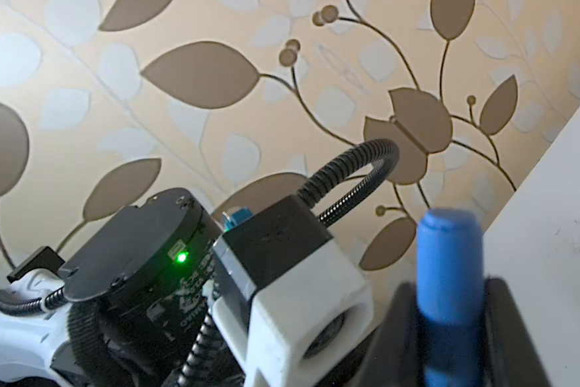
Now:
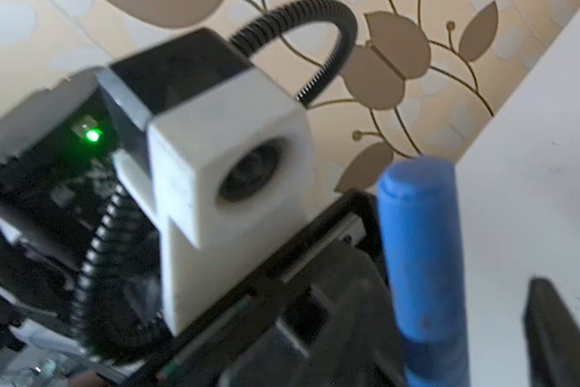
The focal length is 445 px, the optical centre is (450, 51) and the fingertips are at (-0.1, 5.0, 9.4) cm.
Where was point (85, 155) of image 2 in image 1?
[175, 275]
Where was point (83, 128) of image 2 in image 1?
[175, 251]
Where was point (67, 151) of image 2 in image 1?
[162, 273]
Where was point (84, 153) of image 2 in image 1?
[175, 273]
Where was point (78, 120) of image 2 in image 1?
[172, 244]
